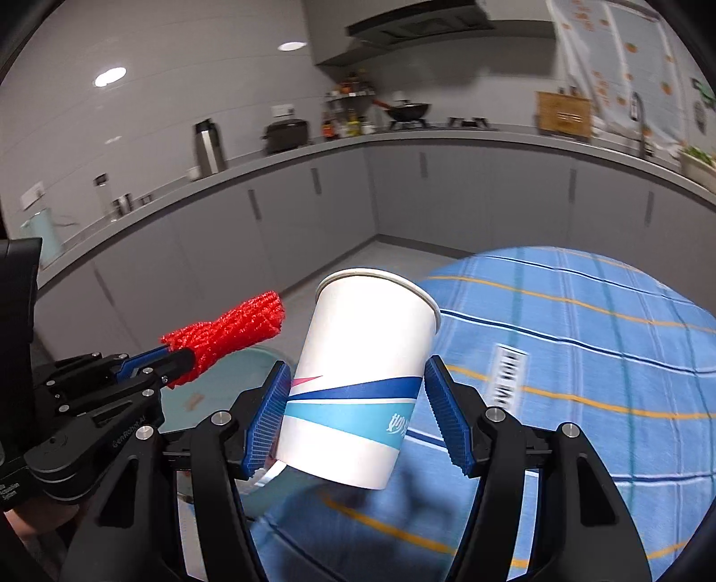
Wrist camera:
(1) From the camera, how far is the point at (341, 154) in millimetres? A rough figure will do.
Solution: 1491
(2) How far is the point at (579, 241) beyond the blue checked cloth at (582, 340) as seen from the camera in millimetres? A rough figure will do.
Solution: 774
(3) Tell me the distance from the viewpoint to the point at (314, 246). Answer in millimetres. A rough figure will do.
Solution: 1565
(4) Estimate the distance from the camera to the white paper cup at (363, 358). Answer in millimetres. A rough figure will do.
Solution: 95
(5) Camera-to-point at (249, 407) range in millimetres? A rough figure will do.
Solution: 80
